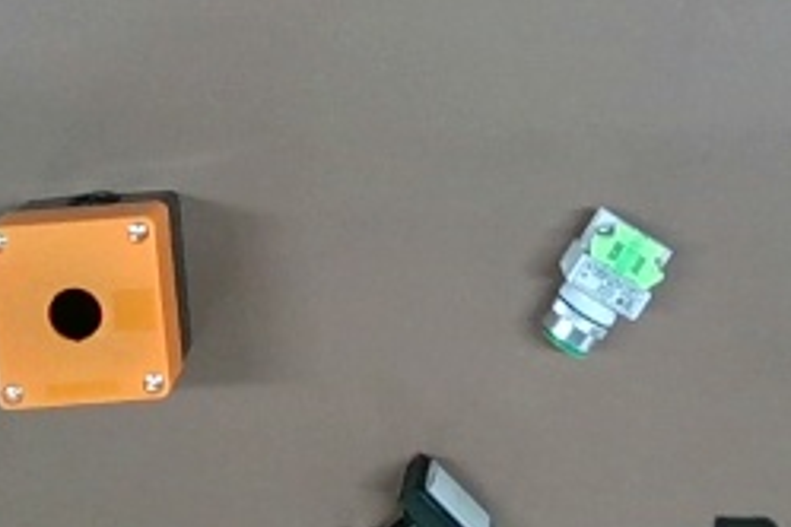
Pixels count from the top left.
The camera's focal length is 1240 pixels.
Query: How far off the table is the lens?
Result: The camera is at 0.557 m.
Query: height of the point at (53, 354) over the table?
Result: Its height is 0.062 m.
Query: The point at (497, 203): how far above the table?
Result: Its height is 0.000 m.
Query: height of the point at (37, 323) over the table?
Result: Its height is 0.062 m.
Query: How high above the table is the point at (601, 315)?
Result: It's 0.025 m up.
